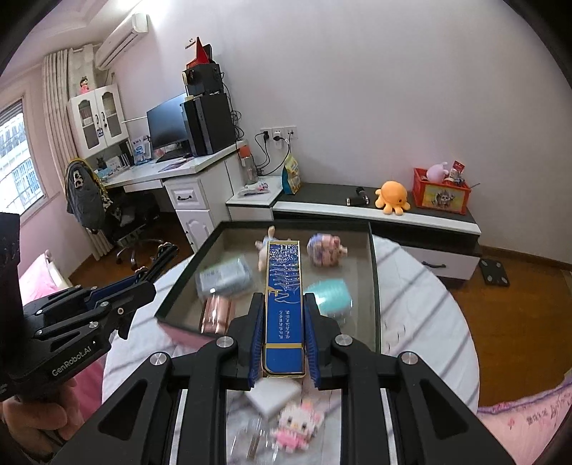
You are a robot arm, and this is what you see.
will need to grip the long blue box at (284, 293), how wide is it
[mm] 19
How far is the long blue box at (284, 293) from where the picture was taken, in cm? 11.2
